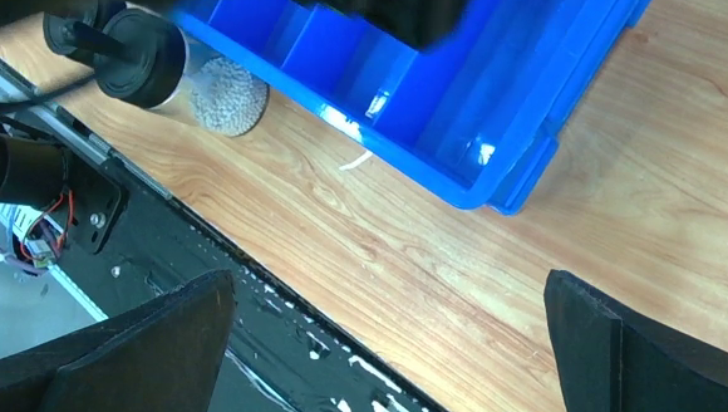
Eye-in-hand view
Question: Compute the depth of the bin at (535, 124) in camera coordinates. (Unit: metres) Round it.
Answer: 0.25 m.

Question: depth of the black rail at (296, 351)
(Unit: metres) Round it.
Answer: 0.41 m.

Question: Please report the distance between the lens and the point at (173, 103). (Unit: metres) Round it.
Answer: 0.38 m.

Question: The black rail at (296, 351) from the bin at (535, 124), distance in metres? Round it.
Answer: 0.25 m.

